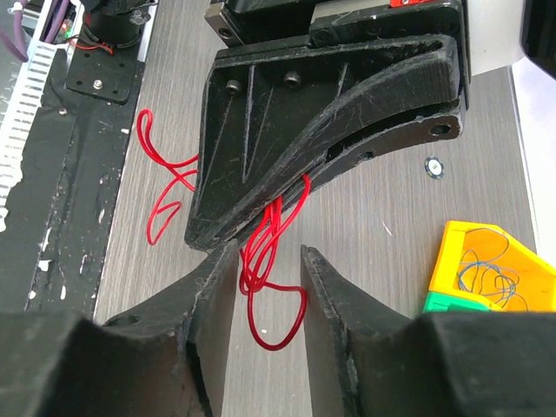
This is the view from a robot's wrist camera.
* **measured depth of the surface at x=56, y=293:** 380 millimetres
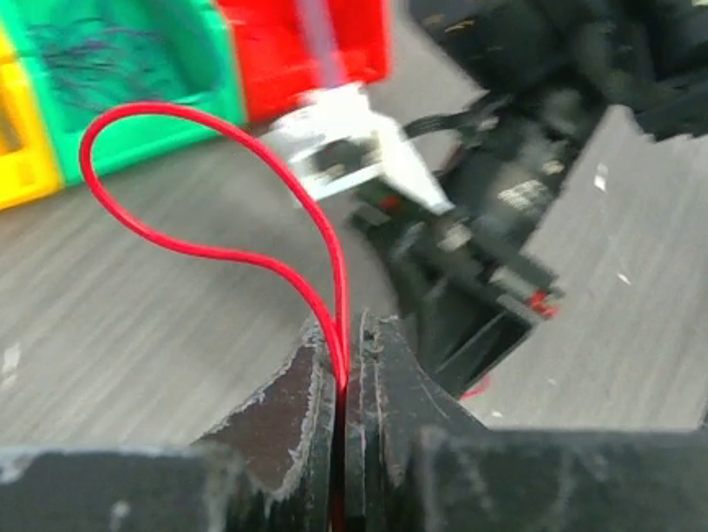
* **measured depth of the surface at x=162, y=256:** 444 millimetres
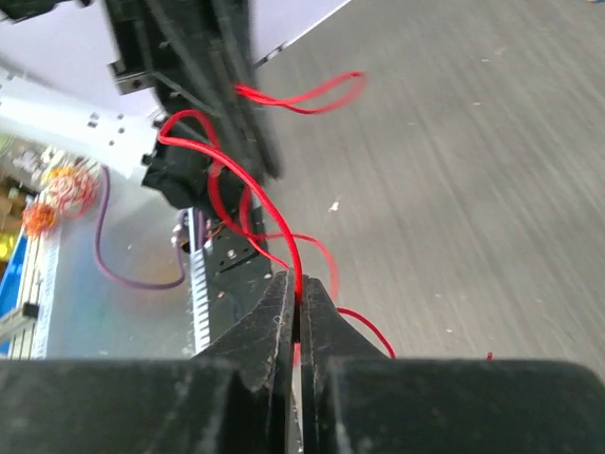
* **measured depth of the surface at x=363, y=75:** 593 millimetres
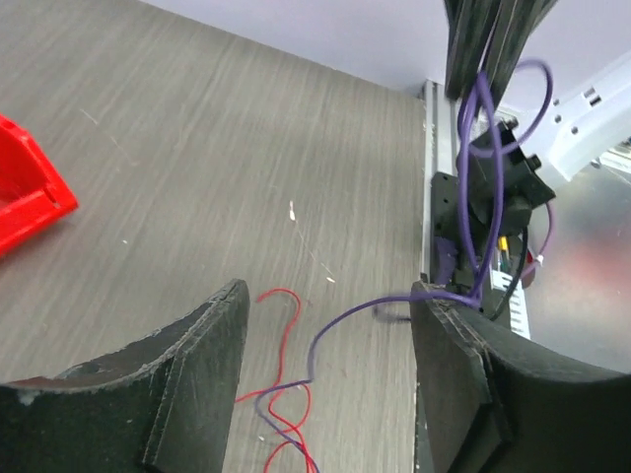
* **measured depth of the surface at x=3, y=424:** 44 millimetres
